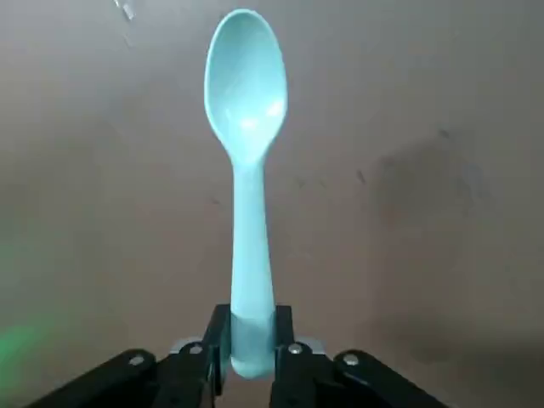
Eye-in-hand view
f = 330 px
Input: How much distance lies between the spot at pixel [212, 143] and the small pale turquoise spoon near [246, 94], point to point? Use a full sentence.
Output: Going straight from the spot at pixel [212, 143] to the small pale turquoise spoon near [246, 94] covers 130mm.
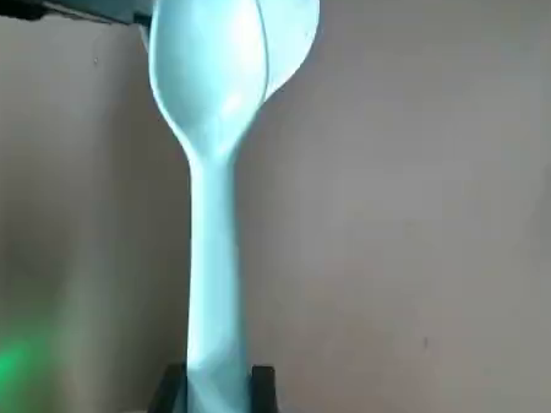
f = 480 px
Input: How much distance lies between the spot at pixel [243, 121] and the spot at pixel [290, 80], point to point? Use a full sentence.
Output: Going straight from the spot at pixel [243, 121] to the spot at pixel [290, 80] covers 241mm.
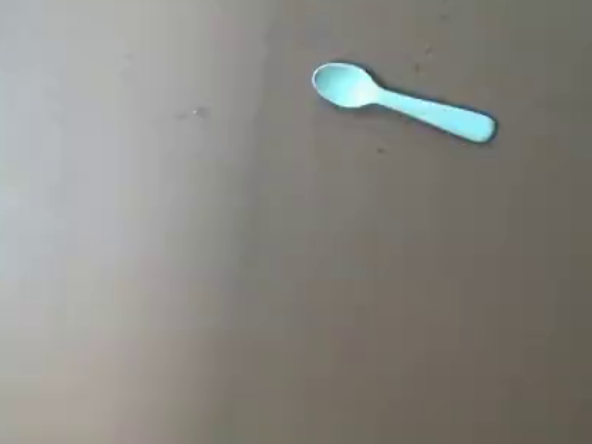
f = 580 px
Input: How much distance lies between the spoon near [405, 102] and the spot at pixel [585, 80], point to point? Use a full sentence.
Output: Going straight from the spoon near [405, 102] to the spot at pixel [585, 80] covers 147mm.
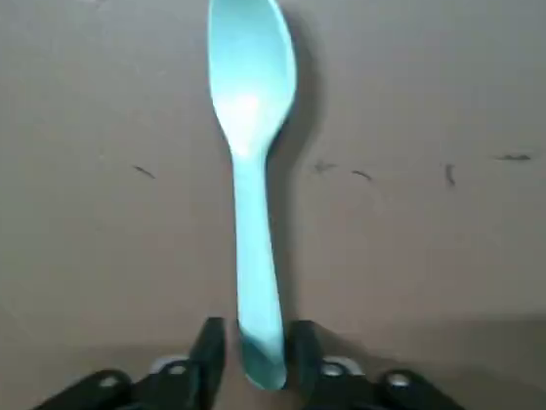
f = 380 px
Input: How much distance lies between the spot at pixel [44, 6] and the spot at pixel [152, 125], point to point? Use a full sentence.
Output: Going straight from the spot at pixel [44, 6] to the spot at pixel [152, 125] covers 63mm.
